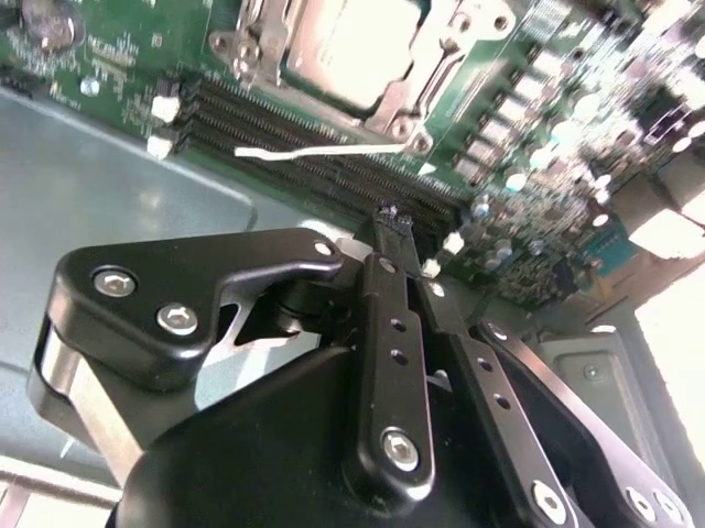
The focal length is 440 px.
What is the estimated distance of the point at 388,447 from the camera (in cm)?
6.3

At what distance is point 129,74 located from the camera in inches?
7.53

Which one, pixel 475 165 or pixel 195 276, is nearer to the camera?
pixel 195 276

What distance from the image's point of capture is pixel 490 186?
205 mm

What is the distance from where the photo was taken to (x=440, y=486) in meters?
0.068

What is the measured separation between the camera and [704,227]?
0.172 meters

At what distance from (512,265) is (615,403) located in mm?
87

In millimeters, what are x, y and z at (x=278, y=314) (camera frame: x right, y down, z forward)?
(-18, 13, 109)

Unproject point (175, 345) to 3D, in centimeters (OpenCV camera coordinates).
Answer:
(-2.7, 1.3, 6.7)

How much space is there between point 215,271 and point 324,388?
0.103 feet

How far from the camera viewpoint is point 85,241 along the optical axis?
0.169m

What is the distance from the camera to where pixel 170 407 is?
6.8 cm

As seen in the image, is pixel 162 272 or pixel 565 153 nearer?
pixel 162 272

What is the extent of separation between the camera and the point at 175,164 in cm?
21.5

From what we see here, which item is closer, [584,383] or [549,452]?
[549,452]

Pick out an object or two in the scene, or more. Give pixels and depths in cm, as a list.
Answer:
- cpu cover (411, 89): 17.2 cm
- cpu locking lever (320, 149): 20.2 cm

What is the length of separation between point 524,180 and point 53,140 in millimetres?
211

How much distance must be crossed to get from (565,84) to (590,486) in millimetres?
147
